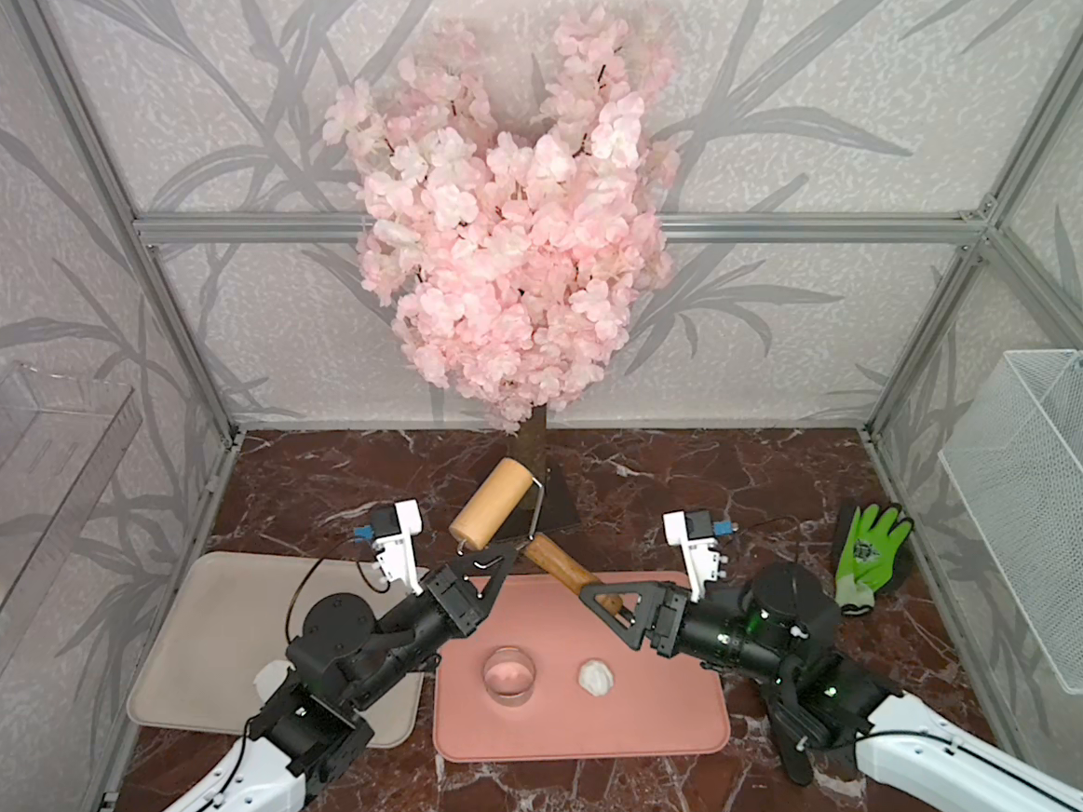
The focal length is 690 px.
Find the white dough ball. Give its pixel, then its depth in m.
(595, 678), 0.899 m
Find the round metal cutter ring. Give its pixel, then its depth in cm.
(508, 671), 93.7 cm
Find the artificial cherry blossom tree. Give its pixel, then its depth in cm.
(512, 259), 64.4 cm
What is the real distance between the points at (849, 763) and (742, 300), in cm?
73.7
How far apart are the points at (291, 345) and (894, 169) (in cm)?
92.9
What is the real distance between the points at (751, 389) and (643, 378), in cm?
19.7
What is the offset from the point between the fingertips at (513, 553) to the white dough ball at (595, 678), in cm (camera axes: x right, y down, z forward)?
10.5, 18.5, 20.8
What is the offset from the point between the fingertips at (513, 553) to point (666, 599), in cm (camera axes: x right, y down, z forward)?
14.5, 3.9, -4.1
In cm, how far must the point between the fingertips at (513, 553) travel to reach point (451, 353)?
21.3
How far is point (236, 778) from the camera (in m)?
0.519
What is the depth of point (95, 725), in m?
0.903
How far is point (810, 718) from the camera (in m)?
0.582
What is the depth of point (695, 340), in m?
1.139
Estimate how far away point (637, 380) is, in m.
1.209
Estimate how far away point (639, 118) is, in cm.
55.5
